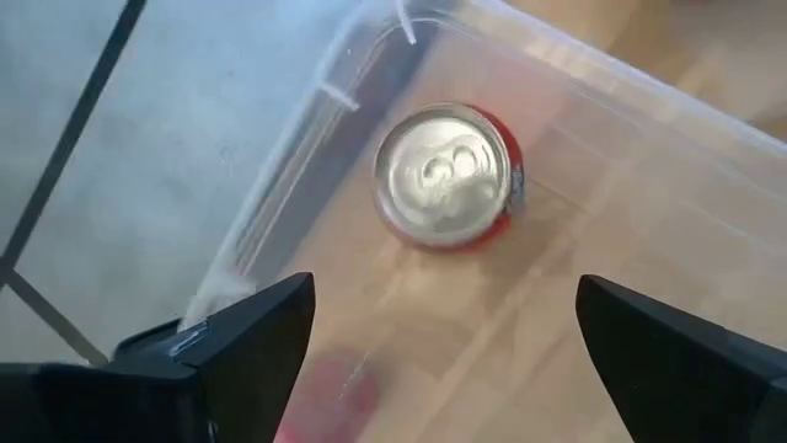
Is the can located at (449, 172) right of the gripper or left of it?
Right

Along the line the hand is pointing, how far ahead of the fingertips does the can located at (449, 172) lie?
0.057 meters

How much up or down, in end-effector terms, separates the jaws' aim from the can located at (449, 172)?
0.022 meters up

